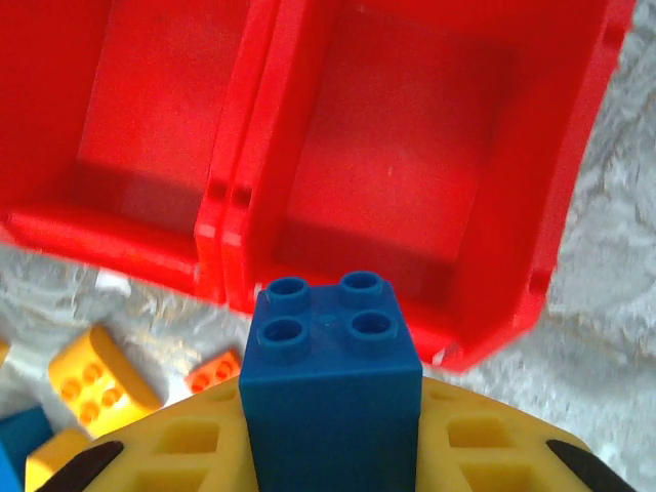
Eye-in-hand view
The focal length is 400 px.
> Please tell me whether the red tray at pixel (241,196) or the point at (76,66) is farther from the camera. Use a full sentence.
From the camera's viewpoint, the farther of the red tray at pixel (241,196) and the point at (76,66) is the point at (76,66).
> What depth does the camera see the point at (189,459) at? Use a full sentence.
From the lens, the point at (189,459) is about 2.3 in away.
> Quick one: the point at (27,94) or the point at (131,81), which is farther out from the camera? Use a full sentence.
Between the point at (131,81) and the point at (27,94), the more distant from the lens is the point at (131,81).
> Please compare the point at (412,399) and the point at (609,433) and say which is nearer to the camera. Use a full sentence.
Of the point at (412,399) and the point at (609,433), the shallower in depth is the point at (412,399).
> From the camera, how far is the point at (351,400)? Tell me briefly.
The camera depth at the point at (351,400) is 2.7 in.
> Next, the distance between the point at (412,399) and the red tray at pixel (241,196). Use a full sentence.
The red tray at pixel (241,196) lies at a distance from the point at (412,399) of about 3.9 in.
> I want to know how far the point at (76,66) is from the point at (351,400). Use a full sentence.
The vector from the point at (76,66) to the point at (351,400) has a length of 8.9 in.
